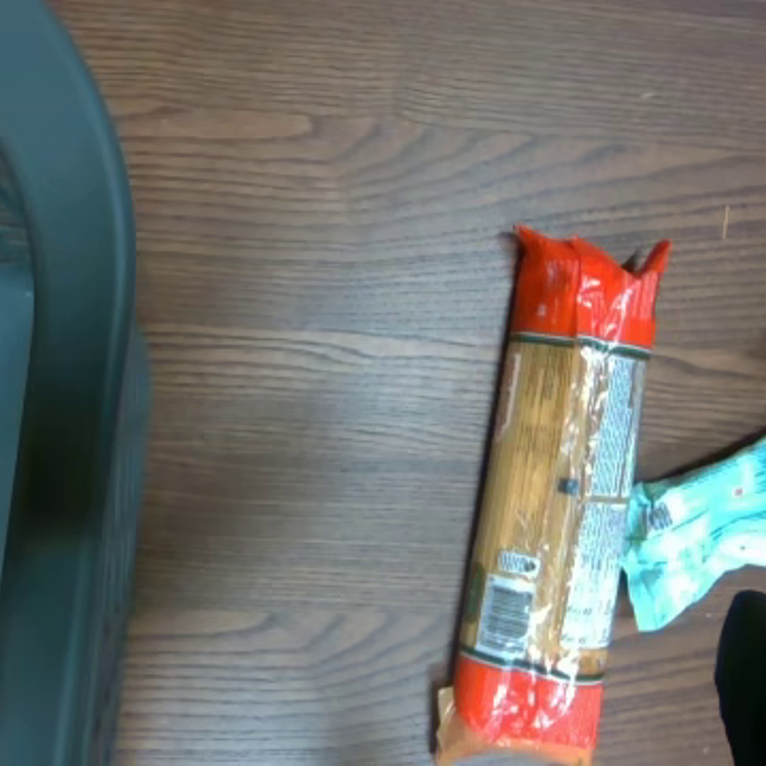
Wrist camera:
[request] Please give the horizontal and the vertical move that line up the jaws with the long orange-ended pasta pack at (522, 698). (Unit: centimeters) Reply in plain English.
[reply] To point right at the long orange-ended pasta pack, I need to shift 9.9 centimeters right and 24.8 centimeters down.
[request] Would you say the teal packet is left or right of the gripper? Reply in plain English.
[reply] Relative to my fingers, the teal packet is on my right.
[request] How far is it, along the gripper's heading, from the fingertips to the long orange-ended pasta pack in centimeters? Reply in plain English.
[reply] Projected onto the approach axis, the distance from the fingertips to the long orange-ended pasta pack comes to 19.3 centimeters.
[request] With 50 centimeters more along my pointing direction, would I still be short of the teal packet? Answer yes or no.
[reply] no
